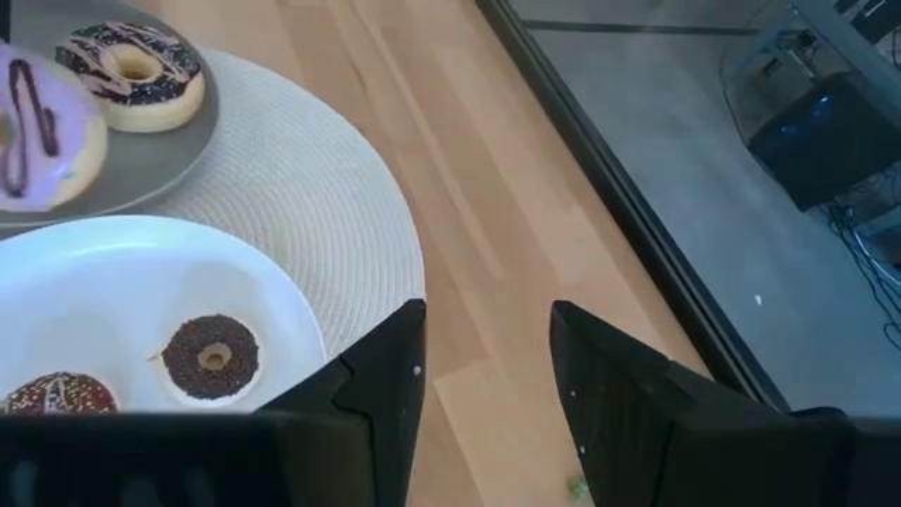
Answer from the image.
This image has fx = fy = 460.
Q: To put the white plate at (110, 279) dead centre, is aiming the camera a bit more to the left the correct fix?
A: Yes.
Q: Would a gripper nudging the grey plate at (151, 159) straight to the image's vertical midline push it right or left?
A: Right.
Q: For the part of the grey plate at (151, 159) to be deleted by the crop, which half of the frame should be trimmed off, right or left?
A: Left.
